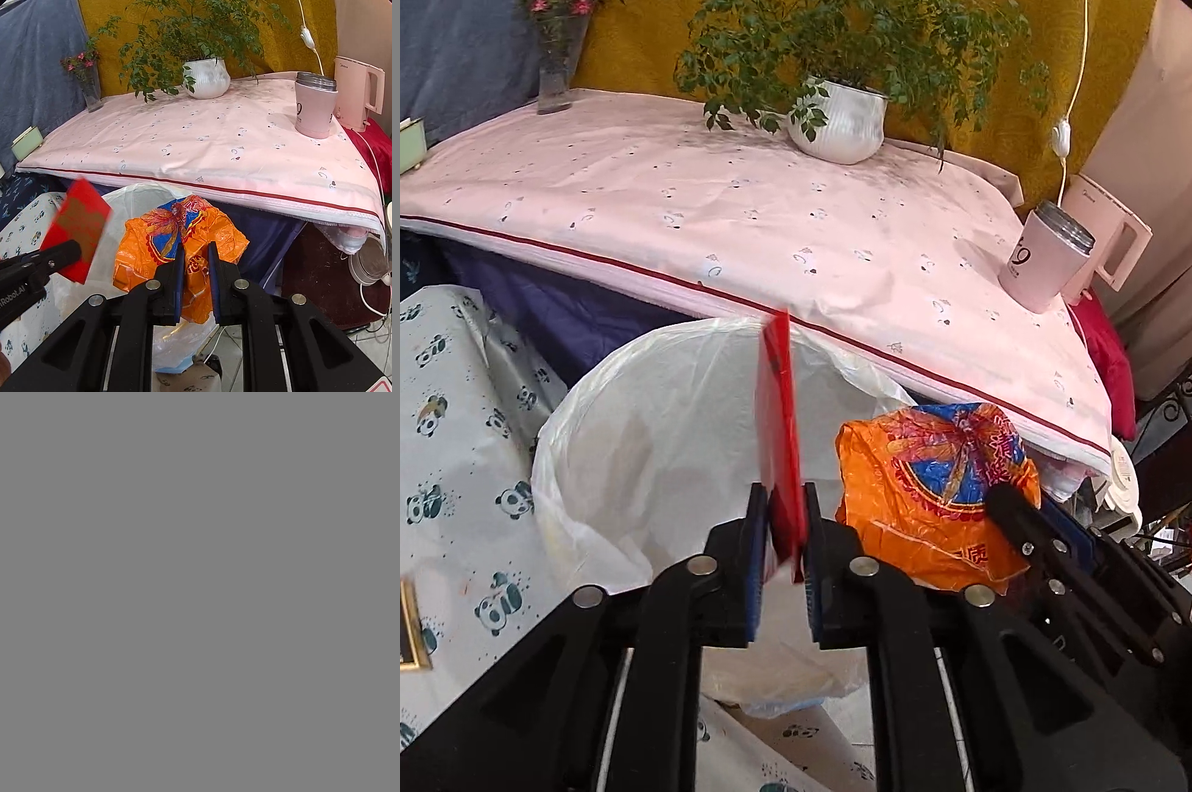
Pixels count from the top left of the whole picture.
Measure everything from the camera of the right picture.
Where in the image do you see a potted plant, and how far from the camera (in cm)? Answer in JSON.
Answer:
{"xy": [838, 122], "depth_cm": 44.7}

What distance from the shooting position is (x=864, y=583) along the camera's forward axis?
0.241 feet

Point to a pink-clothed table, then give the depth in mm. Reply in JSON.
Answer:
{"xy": [719, 201], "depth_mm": 352}

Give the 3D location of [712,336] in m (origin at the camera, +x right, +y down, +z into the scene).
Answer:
(-0.061, -0.044, 0.267)

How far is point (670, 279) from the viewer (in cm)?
26.9

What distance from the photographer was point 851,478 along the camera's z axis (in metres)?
0.161

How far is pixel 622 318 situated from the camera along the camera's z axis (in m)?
0.545

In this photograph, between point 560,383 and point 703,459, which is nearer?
point 703,459

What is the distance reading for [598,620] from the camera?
0.189ft

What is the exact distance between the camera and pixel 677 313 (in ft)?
0.938

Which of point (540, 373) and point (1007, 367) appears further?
point (540, 373)

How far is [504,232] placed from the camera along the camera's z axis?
26.0 cm

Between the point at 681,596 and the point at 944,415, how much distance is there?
15.0 centimetres

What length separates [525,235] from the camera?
0.855ft

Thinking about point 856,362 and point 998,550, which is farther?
point 856,362

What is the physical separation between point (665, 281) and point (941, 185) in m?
0.571

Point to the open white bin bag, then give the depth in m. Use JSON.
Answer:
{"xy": [635, 439], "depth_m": 0.280}

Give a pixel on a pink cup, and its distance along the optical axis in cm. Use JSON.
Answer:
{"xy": [1045, 259], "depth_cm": 33.7}

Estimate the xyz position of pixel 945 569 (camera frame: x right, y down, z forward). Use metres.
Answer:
(0.066, 0.076, 0.142)

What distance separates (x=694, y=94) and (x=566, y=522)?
0.977 meters

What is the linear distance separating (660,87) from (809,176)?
26.29 inches

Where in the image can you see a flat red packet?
(779, 427)

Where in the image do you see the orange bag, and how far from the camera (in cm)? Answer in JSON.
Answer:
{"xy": [927, 488], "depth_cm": 16.2}
